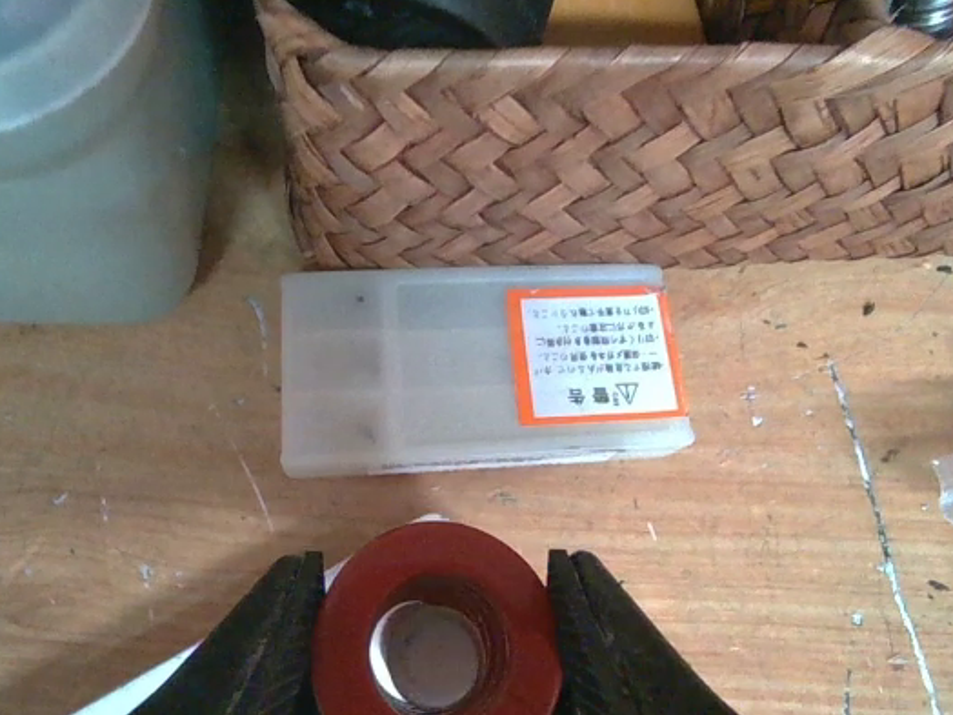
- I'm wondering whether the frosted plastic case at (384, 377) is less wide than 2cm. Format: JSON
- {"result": false}
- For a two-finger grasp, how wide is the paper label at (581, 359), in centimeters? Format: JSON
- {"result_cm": 4.1}
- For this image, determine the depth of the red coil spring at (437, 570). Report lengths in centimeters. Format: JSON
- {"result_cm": 8.9}
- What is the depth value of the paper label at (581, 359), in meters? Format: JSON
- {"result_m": 0.172}
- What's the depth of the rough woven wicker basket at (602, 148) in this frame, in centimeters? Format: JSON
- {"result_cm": 13.7}
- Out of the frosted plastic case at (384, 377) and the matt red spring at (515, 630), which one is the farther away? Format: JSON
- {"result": "frosted plastic case"}
